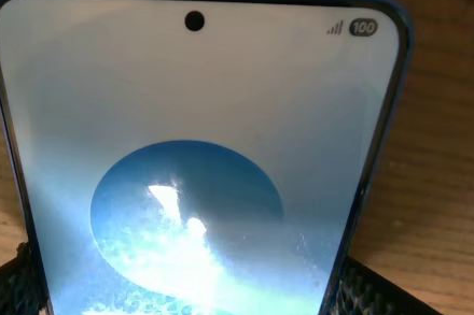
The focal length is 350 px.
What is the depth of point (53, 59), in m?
0.067
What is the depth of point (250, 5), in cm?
6.1
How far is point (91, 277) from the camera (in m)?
0.090
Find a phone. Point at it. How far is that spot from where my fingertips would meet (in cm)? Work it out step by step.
Where the fingertips would meet: at (182, 275), depth: about 9.5 cm
Phone: at (198, 98), depth: about 6.8 cm
Forward = object depth - fingertip depth = 6.8 - 9.5 = -2.7 cm
Right of the fingertips: about 0.3 cm
Down from the fingertips: about -4.4 cm
Straight-line distance = sqrt(forward^2 + right^2 + down^2) = sqrt((-2.7)^2 + 0.3^2 + (-4.4)^2) = 5.2 cm
